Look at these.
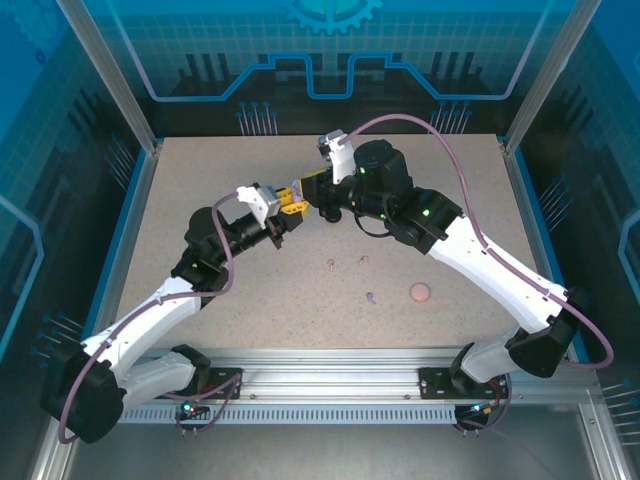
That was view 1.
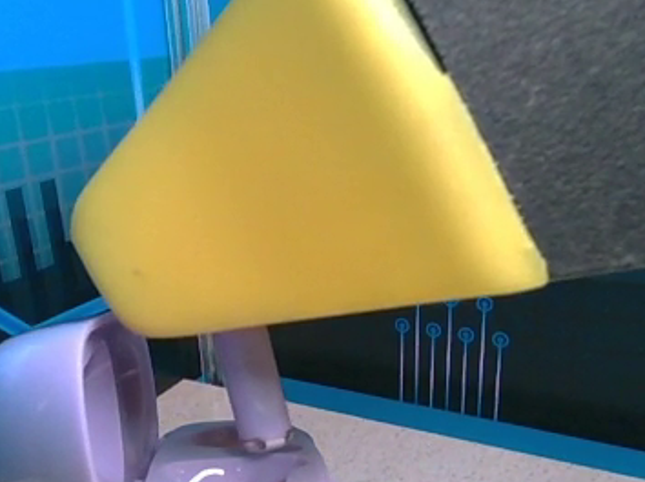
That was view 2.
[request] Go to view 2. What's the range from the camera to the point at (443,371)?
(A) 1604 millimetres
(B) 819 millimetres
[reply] (B) 819 millimetres
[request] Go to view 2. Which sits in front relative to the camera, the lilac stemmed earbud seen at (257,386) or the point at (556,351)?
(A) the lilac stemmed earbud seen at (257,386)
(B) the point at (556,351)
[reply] (A) the lilac stemmed earbud seen at (257,386)
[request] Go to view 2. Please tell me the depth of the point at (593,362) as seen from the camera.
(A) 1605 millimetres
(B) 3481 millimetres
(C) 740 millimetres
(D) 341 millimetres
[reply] (C) 740 millimetres
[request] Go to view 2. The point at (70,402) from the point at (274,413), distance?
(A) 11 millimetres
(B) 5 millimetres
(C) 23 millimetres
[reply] (C) 23 millimetres
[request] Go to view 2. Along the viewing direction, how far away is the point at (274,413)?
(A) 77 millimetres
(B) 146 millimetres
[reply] (A) 77 millimetres
